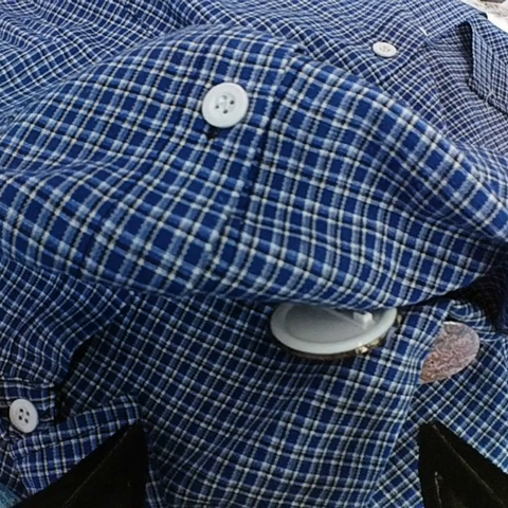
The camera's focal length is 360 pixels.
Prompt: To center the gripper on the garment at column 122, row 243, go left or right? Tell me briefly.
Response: From what I can see, left.

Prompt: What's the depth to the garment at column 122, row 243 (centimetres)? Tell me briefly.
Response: Somewhere near 7.1 cm.

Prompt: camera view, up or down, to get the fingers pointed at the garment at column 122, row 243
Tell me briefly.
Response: Shift up, then it points at the garment at column 122, row 243.

